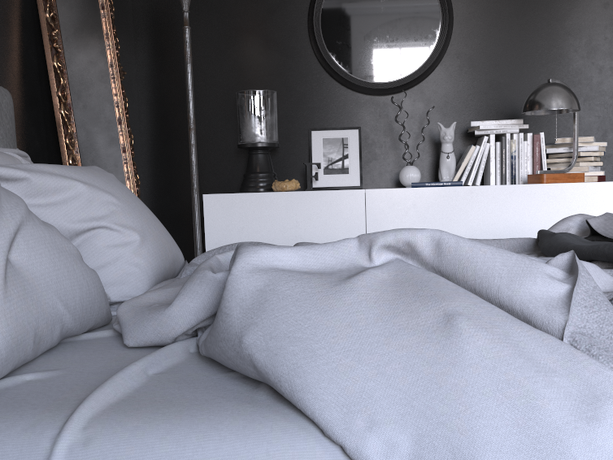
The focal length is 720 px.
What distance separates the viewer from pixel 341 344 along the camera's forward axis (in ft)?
3.39

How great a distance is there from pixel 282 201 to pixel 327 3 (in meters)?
1.41

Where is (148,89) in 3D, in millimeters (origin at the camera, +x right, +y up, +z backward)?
(-1027, 910, -4796)

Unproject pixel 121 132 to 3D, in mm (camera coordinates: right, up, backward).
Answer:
(-1032, 545, -4108)

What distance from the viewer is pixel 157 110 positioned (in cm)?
480

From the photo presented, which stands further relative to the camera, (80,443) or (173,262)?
(173,262)

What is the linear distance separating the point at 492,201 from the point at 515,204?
0.42 feet

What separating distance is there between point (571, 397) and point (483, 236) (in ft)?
10.6

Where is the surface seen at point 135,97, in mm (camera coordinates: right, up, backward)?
(-1105, 851, -4765)

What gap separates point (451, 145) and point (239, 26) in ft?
5.16

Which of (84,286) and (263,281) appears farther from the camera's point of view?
(84,286)

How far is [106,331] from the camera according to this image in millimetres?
1626

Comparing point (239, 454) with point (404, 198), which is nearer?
point (239, 454)

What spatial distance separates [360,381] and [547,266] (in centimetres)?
40

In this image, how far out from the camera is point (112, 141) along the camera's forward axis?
12.9 feet

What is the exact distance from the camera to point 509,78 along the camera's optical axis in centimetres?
465

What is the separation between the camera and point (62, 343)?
1.55m

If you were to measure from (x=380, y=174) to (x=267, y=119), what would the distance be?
826 mm

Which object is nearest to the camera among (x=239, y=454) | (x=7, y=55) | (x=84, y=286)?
(x=239, y=454)

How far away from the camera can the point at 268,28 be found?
15.5 ft

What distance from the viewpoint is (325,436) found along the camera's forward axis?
0.96 m

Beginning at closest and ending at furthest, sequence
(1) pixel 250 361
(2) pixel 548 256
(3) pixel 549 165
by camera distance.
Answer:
(1) pixel 250 361
(2) pixel 548 256
(3) pixel 549 165

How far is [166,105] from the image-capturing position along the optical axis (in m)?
4.80
